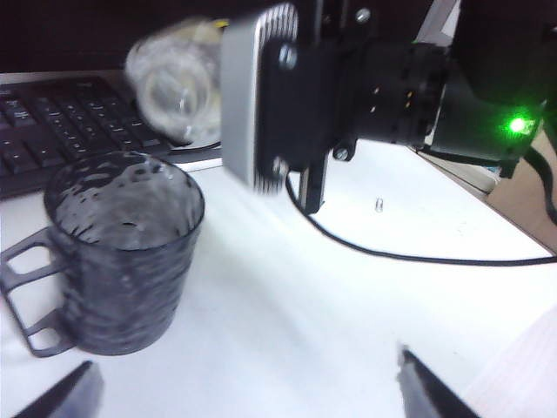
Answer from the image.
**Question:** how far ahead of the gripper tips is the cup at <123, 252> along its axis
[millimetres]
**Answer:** 81

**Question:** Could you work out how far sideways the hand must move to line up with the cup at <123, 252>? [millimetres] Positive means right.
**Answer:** -65

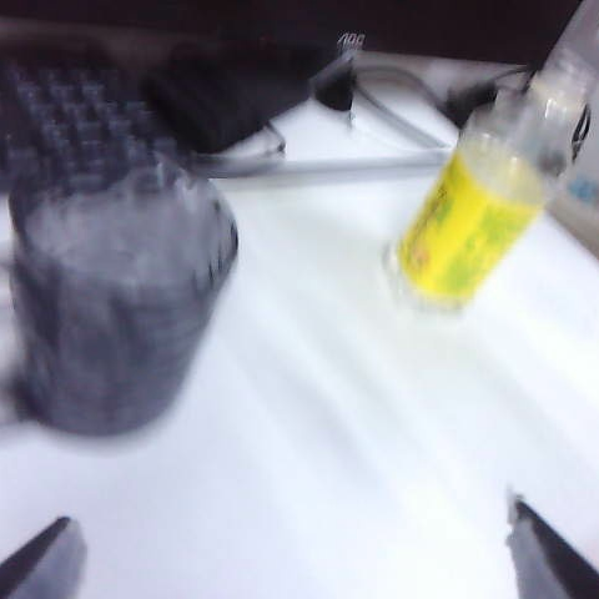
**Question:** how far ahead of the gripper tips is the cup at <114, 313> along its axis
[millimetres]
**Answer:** 95

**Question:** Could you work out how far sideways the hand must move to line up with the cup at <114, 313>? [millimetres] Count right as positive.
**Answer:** -68

